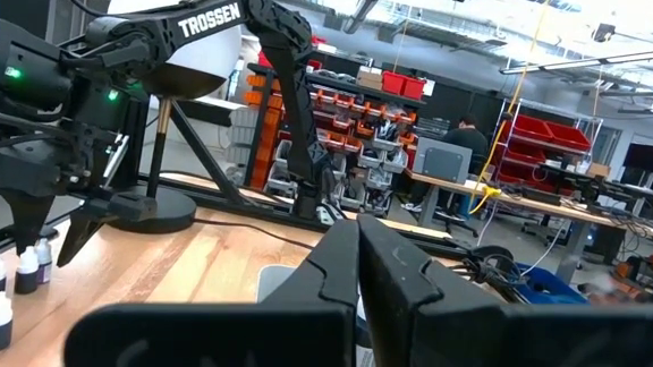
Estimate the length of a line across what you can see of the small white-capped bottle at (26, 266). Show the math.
Physical size ≈ 4.7 cm
Edges: (26, 247), (26, 293)
Apparent size = 293 - 247 = 46 px
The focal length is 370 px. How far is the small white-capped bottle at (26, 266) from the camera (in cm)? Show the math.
Depth = focal length * physical size / apparent size = 370 * 4.7 / 46 = 37.8 cm
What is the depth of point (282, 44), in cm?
56.5
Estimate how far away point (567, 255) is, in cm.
265.8
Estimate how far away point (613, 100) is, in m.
4.554
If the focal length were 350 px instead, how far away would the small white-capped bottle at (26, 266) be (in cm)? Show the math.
Depth = focal length * physical size / apparent size = 350 * 4.7 / 46 = 35.8 cm
